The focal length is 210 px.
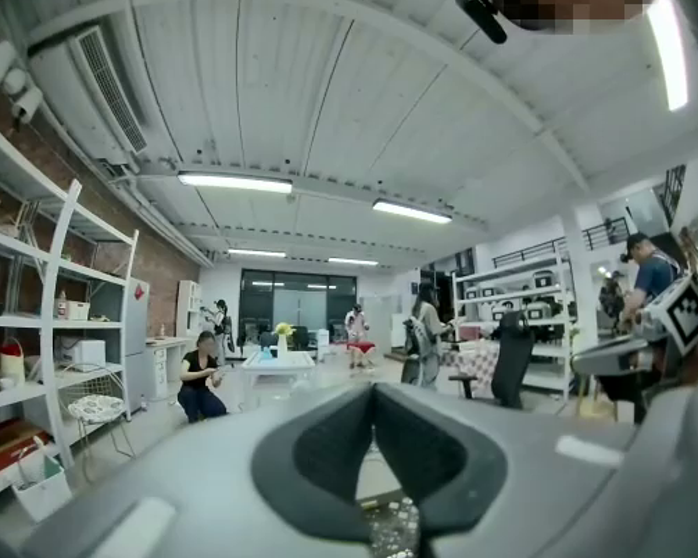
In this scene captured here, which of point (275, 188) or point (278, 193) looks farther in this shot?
point (278, 193)

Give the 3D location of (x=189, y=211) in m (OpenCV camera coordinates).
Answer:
(-2.796, -1.160, 3.132)

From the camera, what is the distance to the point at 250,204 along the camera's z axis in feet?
10.224

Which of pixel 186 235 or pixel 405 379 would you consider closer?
pixel 405 379

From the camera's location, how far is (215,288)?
4.947m

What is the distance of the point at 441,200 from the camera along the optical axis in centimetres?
293.0

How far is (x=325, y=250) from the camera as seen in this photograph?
4.985 m

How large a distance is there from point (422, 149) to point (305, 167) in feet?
4.460

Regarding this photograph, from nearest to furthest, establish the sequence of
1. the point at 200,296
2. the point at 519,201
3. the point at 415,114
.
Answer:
the point at 415,114 < the point at 519,201 < the point at 200,296

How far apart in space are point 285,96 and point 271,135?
1.611 ft

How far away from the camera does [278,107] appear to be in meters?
1.506

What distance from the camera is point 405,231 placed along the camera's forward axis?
4128 millimetres

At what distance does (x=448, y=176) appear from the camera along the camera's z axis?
7.789 feet

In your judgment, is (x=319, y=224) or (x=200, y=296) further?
(x=200, y=296)

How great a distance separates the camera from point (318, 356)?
5.360 meters

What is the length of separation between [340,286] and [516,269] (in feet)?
13.584

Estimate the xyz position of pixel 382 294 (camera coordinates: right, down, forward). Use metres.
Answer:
(0.920, 0.445, 5.719)

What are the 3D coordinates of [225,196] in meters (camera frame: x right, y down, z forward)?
(-1.870, -1.231, 2.825)

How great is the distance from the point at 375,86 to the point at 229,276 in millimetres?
5172

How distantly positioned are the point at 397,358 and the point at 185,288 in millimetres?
5408

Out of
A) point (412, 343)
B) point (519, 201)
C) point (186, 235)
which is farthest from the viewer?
point (186, 235)

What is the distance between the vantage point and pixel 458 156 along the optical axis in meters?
1.989

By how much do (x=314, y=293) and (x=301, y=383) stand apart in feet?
16.136
